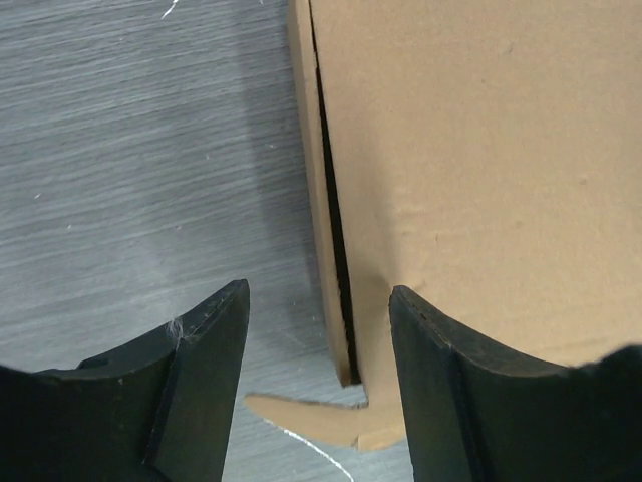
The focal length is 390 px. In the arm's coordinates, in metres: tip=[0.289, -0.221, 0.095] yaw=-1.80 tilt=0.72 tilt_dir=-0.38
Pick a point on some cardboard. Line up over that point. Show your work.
Cardboard: at (485, 140)
Spot straight below the gripper: (298, 247)
Offset right in the picture ≈ 0.073 m
Offset up in the picture ≈ 0.057 m
Picture right, in the arm's axes = (cos(yaw), sin(yaw)) = (cos(-1.80), sin(-1.80)) = (-0.227, -0.974)
Picture up, in the arm's axes = (-sin(yaw), cos(yaw)) = (0.974, -0.227)
Move = offset right · picture right + offset up · picture up = 0.073 · (-0.227, -0.974) + 0.057 · (0.974, -0.227) = (0.039, -0.084) m
Goal = tip + move = (0.289, -0.221) + (0.039, -0.084) = (0.328, -0.305) m
Distance to move = √(0.039² + (-0.084)²) = 0.093 m
Lined up before the move (within 0.02 m)? 0.093 ≥ 0.02, so no
